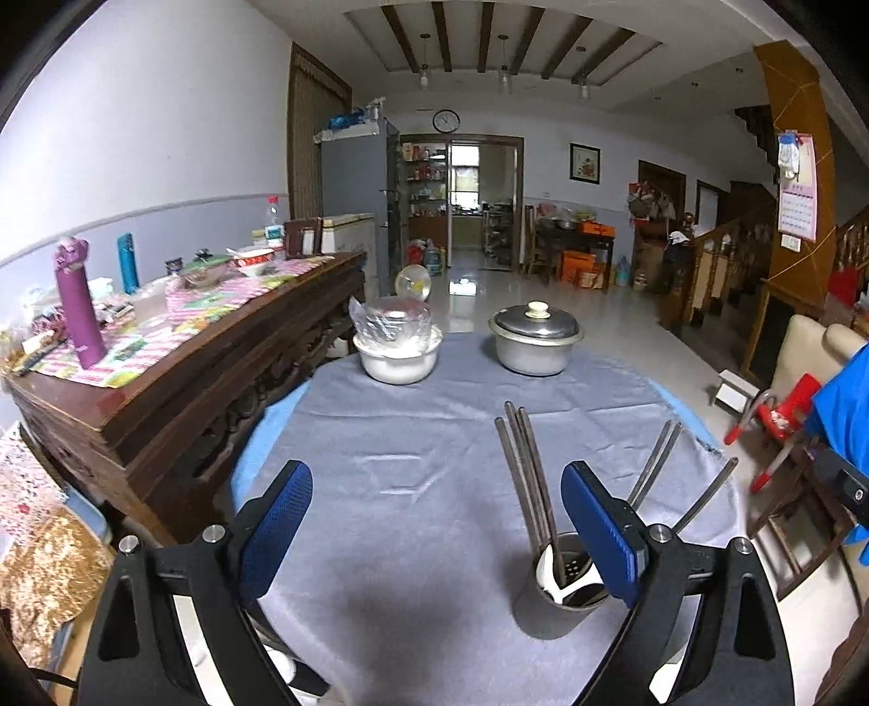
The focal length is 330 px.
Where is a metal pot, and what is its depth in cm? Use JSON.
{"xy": [535, 336], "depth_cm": 66.1}
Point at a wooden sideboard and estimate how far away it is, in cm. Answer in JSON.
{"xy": [155, 445], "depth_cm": 29.9}
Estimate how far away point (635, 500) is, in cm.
23.2
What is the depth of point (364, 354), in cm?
66.7
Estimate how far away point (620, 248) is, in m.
4.26
